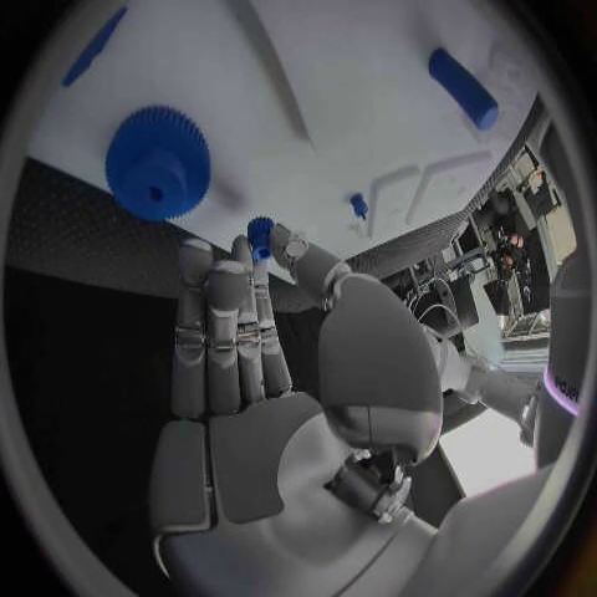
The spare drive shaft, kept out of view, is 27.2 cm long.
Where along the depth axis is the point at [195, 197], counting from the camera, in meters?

The z-distance from the camera to the point at [195, 197] is 0.080 meters.

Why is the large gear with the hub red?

It isn't red; the large gear is blue.

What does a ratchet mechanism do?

It allows motion in one direction while blocking it in the other.

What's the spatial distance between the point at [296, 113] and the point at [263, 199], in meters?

The vector from the point at [296, 113] to the point at [263, 199] has a length of 0.063 meters.

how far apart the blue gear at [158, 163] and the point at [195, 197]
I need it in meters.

The straight-line distance between the blue gear at [158, 163] and the point at [195, 197] is 0.032 meters.

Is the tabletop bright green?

No, the tabletop is white or light grey.

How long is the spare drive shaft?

27.2 cm

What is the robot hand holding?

It is holding a small blue gear-like part at its fingertips.

